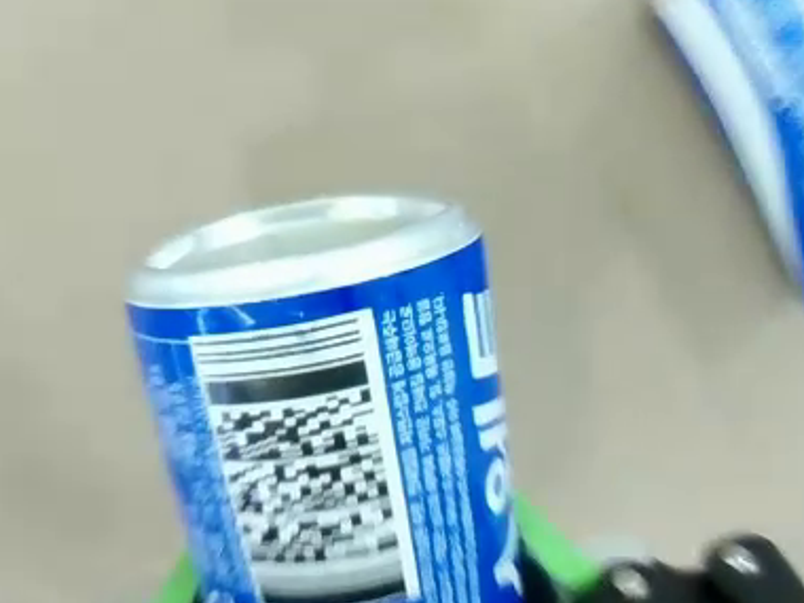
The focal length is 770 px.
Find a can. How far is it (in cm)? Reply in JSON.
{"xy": [316, 339], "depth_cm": 9.5}
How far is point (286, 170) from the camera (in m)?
0.241
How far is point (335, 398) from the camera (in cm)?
9.6
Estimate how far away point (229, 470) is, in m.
0.101
